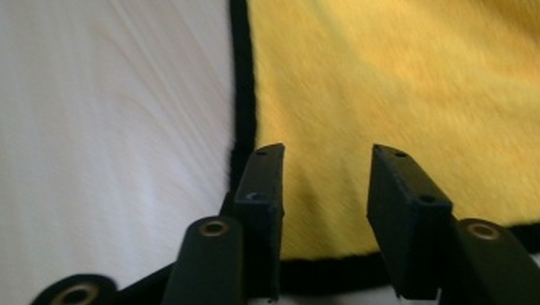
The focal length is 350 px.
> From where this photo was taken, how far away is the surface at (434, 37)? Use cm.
13.9cm
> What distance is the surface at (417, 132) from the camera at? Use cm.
11.1cm
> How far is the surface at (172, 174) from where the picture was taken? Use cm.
13.1cm
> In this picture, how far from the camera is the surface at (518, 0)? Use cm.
13.8cm
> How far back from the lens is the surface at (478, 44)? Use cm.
13.8cm
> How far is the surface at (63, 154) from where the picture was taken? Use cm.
13.9cm
